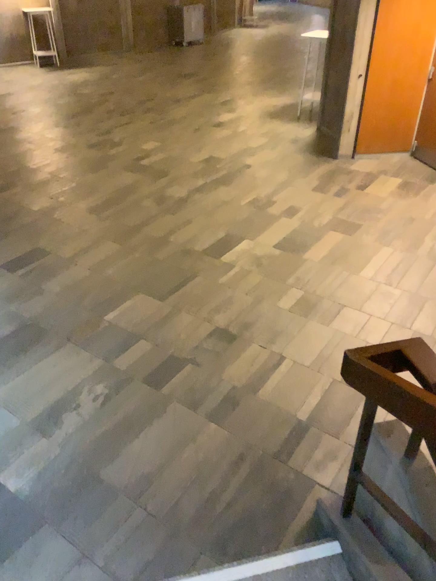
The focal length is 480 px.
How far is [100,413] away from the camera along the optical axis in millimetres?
2748

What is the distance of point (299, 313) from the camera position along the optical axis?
3.52 m

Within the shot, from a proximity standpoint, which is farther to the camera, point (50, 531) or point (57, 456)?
point (57, 456)

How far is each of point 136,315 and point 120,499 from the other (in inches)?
56.7

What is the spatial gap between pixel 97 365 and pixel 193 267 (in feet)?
4.24

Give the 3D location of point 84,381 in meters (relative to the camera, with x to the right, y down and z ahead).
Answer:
(-0.82, 0.60, 2.95)

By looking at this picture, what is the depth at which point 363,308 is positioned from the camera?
356 cm

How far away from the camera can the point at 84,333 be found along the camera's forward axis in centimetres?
333

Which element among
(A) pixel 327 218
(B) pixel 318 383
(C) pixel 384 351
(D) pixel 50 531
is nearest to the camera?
(C) pixel 384 351

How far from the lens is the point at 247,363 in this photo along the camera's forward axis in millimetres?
3090

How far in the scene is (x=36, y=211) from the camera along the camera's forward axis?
4918 mm

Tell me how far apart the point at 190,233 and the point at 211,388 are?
194 centimetres

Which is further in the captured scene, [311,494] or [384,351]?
[311,494]

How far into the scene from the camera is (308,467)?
2.46 metres

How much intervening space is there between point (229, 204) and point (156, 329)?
2.03 m

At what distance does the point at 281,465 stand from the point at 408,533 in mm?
983

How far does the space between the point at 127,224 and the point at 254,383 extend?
2.36 m

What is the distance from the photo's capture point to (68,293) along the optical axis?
12.2 feet

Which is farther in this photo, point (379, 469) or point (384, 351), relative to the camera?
point (379, 469)

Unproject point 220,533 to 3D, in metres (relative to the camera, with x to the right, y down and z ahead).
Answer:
(0.01, 1.12, 2.17)

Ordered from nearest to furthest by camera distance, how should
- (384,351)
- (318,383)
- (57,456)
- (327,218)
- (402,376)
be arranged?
1. (402,376)
2. (384,351)
3. (57,456)
4. (318,383)
5. (327,218)

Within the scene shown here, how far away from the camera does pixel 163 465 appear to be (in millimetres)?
2465

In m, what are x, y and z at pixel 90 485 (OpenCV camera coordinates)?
(-0.62, 0.99, 2.37)
